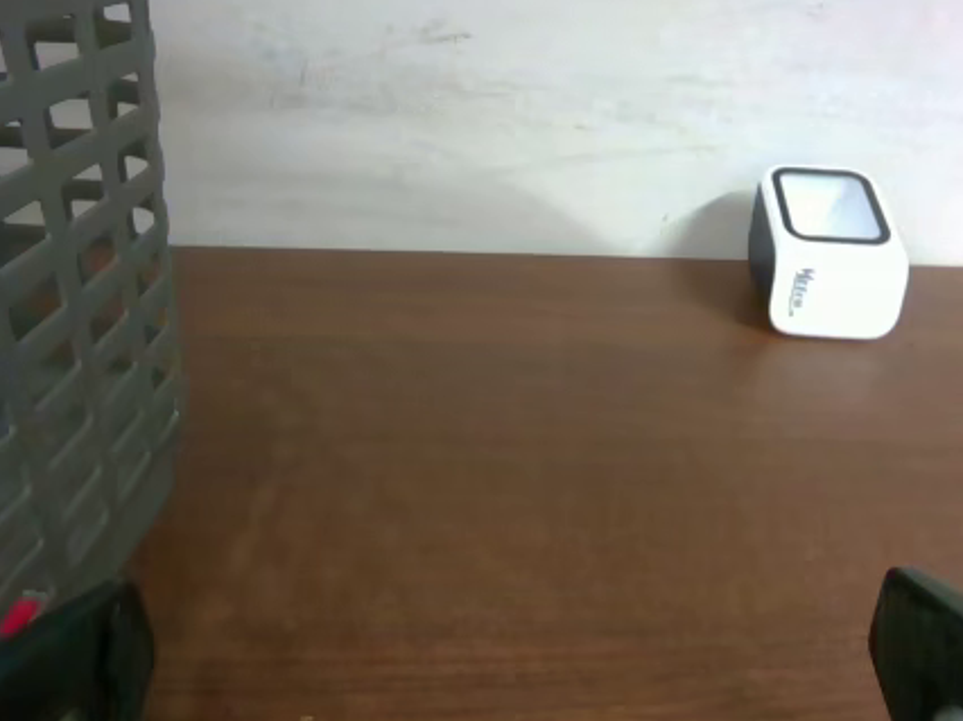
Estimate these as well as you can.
Q: State whether the grey lattice crate at 41,439 appears left or right of the gripper.
A: Left.
Q: How far forward until the jaws are level with the grey lattice crate at 41,439?
A: ~0.117 m.
